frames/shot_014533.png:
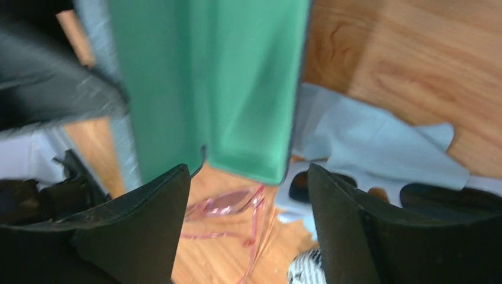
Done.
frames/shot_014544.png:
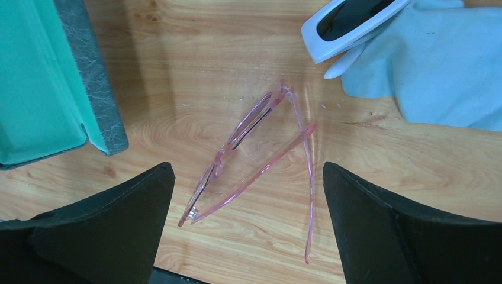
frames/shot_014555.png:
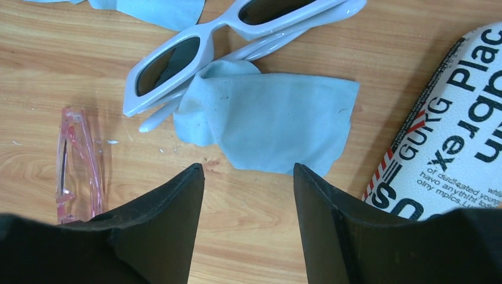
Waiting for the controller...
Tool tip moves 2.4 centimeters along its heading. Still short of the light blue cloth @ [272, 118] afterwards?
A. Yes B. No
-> A
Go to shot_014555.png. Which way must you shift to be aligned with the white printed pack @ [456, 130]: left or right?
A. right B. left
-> A
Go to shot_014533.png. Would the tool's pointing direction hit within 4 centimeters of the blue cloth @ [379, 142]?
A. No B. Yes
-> A
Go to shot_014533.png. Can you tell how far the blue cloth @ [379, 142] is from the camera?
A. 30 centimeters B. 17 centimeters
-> B
